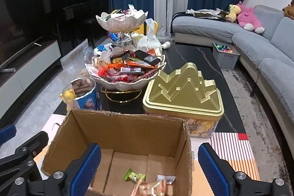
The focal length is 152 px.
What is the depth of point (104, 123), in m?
0.30
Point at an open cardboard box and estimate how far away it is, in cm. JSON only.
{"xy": [122, 154], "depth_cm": 36.5}
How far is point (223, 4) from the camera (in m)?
1.92
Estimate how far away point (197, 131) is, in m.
0.39
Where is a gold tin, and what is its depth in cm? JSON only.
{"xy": [181, 92], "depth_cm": 34.7}
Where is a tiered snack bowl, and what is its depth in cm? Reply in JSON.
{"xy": [127, 70], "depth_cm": 47.0}
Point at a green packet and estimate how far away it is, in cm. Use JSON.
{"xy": [134, 176], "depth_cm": 31.3}
